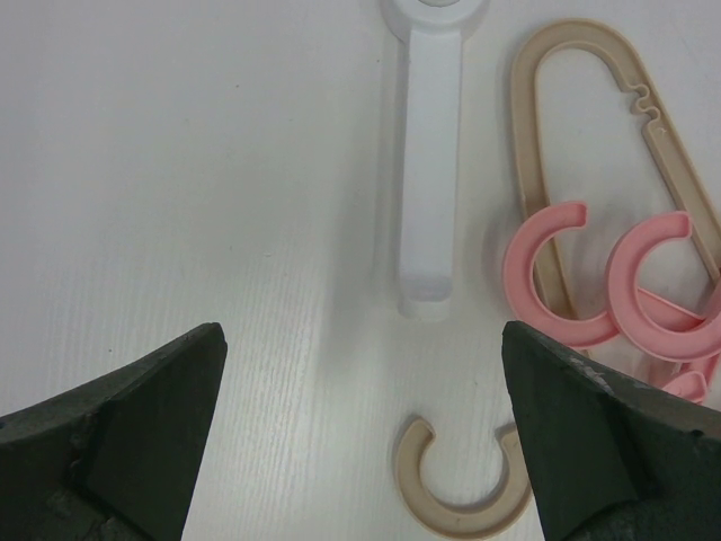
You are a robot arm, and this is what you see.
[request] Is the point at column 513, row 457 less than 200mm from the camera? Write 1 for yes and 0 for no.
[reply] 0
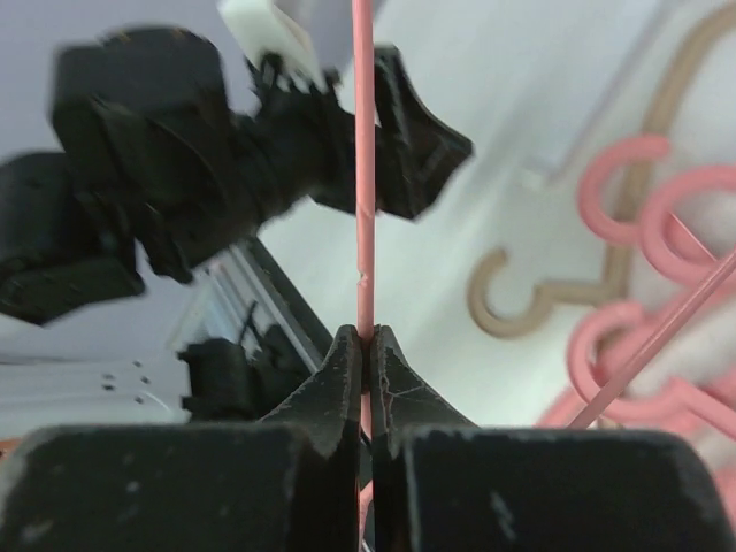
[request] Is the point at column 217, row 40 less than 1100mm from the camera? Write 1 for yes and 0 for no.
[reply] 1
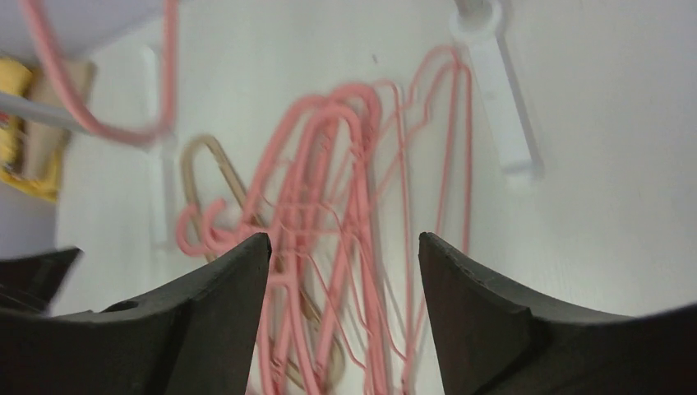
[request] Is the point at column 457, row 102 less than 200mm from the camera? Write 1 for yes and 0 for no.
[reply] 0
